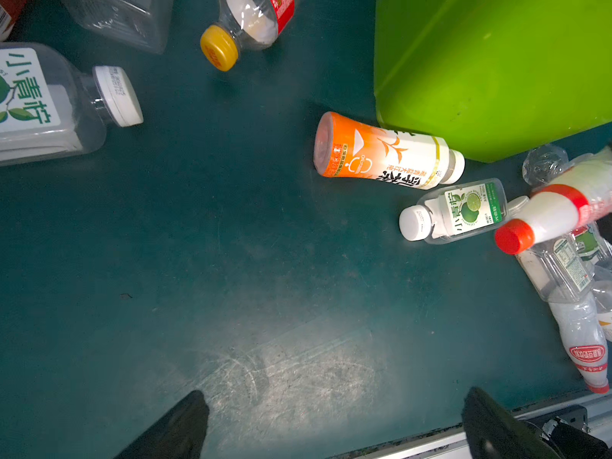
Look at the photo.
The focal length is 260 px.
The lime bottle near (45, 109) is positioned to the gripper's left.
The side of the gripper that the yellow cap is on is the left.
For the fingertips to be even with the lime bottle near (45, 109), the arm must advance 14.6 cm.
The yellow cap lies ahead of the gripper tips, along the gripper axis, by 21.5 cm.
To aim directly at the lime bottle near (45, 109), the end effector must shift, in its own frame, up.
